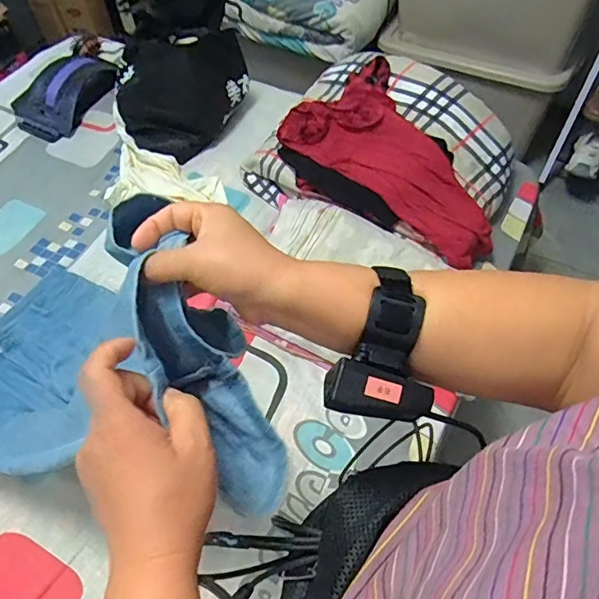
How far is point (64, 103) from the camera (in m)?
1.492
